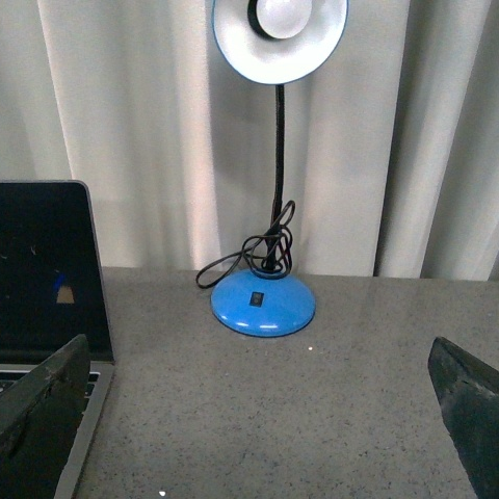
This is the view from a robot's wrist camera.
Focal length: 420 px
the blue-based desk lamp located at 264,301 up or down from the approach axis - Down
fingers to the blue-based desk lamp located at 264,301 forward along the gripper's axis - 13.7 inches
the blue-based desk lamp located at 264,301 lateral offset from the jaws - Right by 2.0 inches
